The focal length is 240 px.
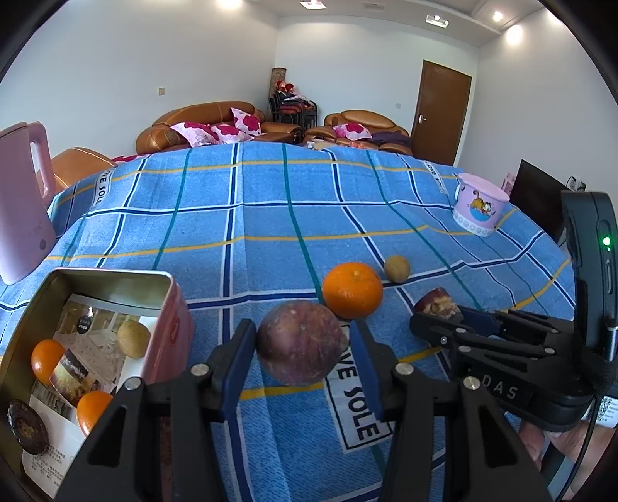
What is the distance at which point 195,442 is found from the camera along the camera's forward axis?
43 mm

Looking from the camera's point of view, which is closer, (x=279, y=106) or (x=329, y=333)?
(x=329, y=333)

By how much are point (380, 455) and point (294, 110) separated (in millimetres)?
3942

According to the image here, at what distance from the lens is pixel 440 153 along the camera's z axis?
3230 mm

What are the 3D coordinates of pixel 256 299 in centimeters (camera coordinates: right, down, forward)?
(-3.6, 2.7, 18.1)

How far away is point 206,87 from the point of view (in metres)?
2.17

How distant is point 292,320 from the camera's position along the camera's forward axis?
0.366ft

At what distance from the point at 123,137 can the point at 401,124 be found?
12.883 feet

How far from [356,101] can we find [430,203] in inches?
154.05

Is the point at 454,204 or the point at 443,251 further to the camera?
the point at 454,204

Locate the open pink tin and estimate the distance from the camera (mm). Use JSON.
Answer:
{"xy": [172, 309], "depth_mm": 121}

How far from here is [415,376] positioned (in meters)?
0.07

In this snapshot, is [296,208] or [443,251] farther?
[296,208]

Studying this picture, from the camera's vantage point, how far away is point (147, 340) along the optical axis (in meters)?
0.13

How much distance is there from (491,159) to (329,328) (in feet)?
12.20

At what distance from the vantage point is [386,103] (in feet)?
10.06

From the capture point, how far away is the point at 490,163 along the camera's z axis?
7.592ft

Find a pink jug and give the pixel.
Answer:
(23, 208)

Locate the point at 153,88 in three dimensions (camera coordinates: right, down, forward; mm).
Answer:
(-1527, -1810, 1552)

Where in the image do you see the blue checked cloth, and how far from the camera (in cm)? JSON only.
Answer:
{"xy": [270, 216], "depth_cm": 28.2}

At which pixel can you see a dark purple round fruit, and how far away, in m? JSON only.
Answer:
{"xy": [301, 341], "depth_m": 0.105}
